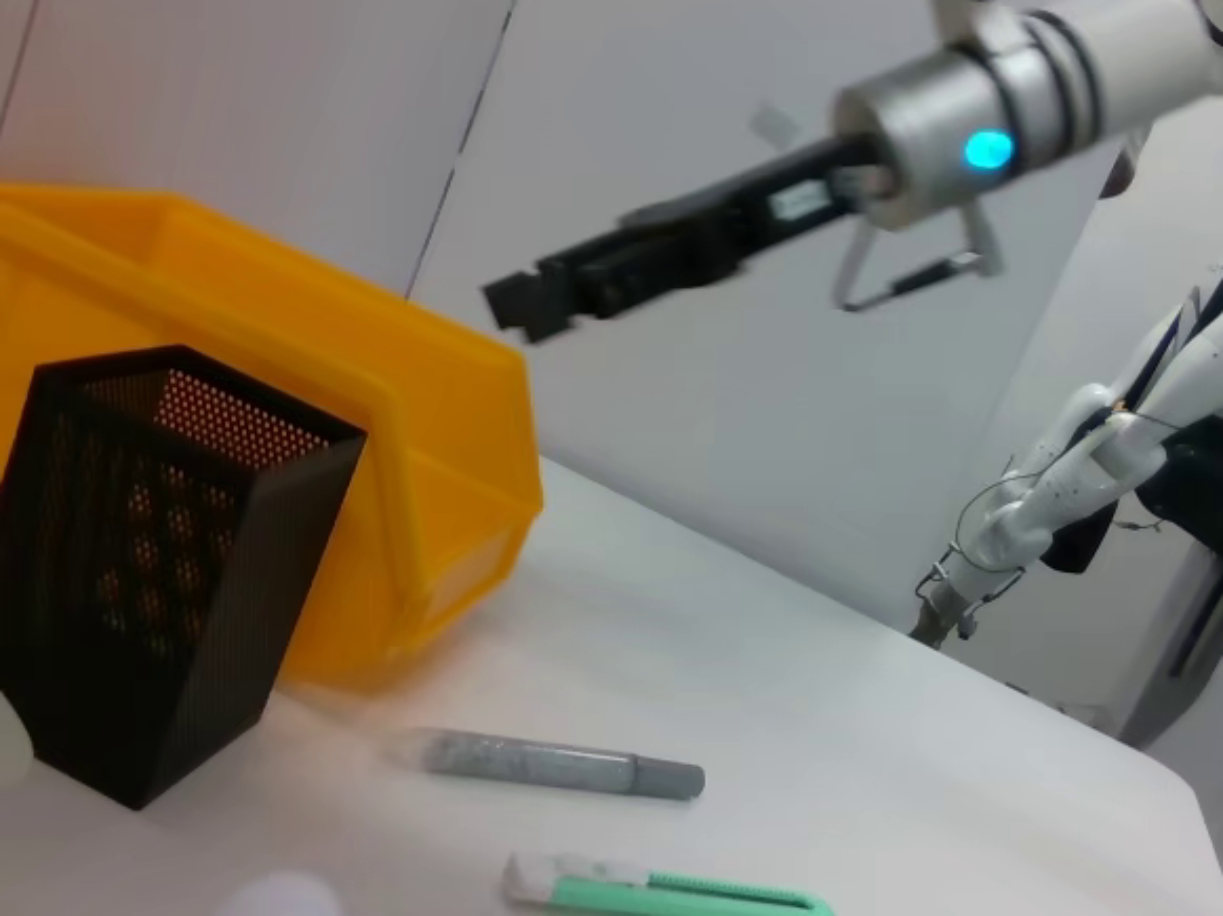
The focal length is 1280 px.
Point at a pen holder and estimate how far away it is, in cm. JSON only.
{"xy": [171, 495], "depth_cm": 35.7}
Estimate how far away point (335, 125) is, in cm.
73.4
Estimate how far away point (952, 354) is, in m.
0.828
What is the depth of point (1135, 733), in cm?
205.1
